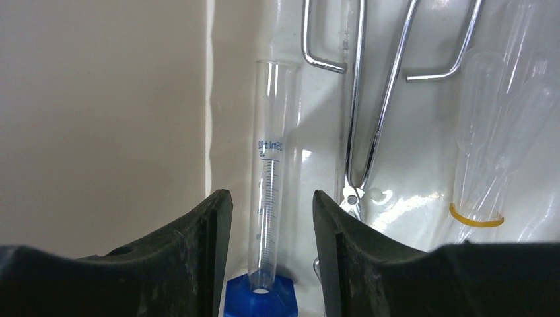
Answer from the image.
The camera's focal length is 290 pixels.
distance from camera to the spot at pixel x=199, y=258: 9.1 centimeters
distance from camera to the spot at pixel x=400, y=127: 15.0 centimeters
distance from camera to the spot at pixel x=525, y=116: 12.8 centimeters
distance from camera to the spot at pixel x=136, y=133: 17.0 centimeters
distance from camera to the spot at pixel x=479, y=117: 13.5 centimeters
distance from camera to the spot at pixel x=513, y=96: 12.7 centimeters
